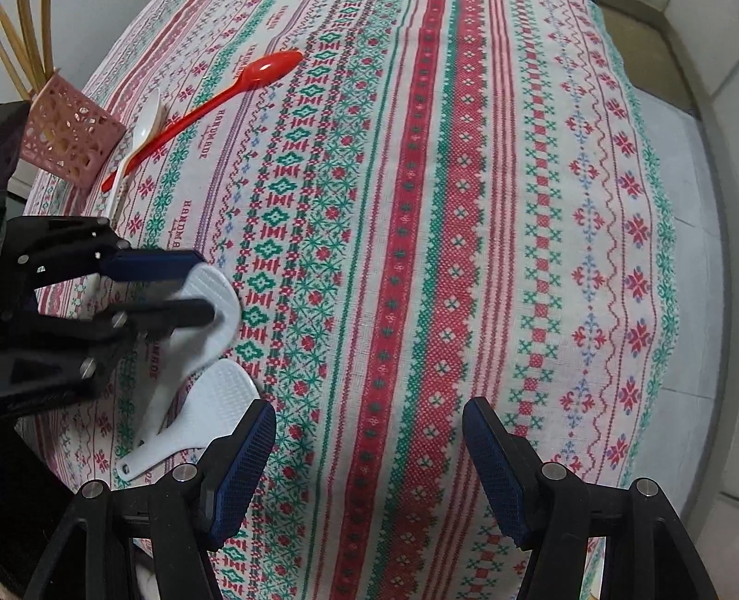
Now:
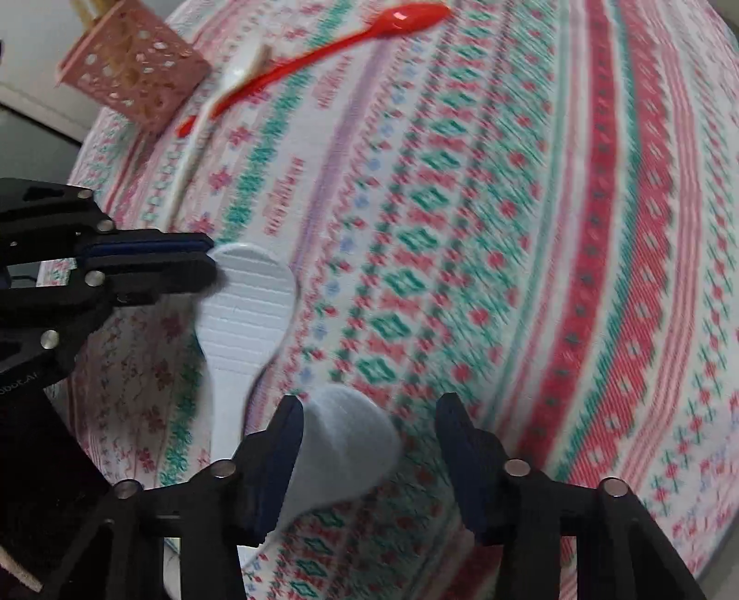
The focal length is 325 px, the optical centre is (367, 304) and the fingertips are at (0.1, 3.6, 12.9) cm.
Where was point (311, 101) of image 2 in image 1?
[196, 152]
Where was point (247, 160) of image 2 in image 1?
[153, 207]
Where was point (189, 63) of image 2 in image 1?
[107, 125]
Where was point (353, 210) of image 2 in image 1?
[224, 235]
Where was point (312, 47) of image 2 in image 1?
[197, 105]
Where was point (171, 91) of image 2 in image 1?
[95, 152]
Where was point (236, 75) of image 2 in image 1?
[143, 135]
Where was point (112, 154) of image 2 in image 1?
[52, 209]
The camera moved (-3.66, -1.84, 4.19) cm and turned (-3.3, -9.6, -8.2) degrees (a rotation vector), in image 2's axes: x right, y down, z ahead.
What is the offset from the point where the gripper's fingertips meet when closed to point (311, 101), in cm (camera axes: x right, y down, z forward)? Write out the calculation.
Match in image 1: (196, 152)
Lens distortion: too large to triangulate
Estimated depth ≈ 13.2 cm
Right of the camera ≈ -2.7 cm
Down from the camera ≈ -9.8 cm
From the fingertips = (right, down, depth) - fingertips = (-2.7, -9.8, 13.2) - (0.1, 3.6, 12.9) = (-2.8, -13.4, 0.3) cm
Would the fingertips close on that exact spot? no
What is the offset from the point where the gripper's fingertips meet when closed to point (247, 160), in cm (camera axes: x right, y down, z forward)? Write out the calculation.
Match in image 1: (153, 207)
Lens distortion: too large to triangulate
Estimated depth ≈ 13.7 cm
Right of the camera ≈ -5.7 cm
Down from the camera ≈ -6.9 cm
From the fingertips = (right, down, depth) - fingertips = (-5.7, -6.9, 13.7) - (0.1, 3.6, 12.9) = (-5.8, -10.5, 0.8) cm
Would the fingertips close on that exact spot? no
